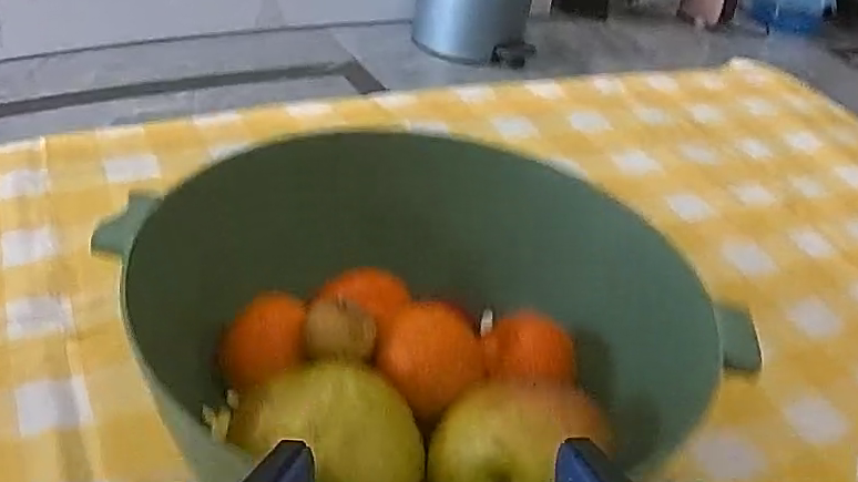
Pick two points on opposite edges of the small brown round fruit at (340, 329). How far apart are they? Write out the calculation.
True size ≈ 2.5 cm
Edges: (303, 327), (377, 331)
Apparent size = √((377 - 303)² + (331 - 327)²) = 74 px
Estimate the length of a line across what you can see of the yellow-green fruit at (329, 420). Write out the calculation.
True size ≈ 5.6 cm
Edges: (258, 387), (424, 465)
Apparent size = √((424 - 258)² + (465 - 387)²) = 183 px
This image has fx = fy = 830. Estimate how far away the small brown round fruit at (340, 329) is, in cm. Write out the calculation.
Depth = focal length × true size / apparent size = 830 × 2.5 / 74 = 28.0 cm
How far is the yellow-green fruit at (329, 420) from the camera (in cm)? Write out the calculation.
Depth = focal length × true size / apparent size = 830 × 5.6 / 183 = 25.4 cm
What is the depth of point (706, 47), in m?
2.099
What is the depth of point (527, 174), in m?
0.343
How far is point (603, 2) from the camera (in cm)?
210.2
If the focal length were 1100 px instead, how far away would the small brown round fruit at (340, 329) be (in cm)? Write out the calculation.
Depth = focal length × true size / apparent size = 1100 × 2.5 / 74 = 37.2 cm
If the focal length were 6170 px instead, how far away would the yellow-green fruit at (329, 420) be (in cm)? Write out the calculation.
Depth = focal length × true size / apparent size = 6170 × 5.6 / 183 = 188.8 cm
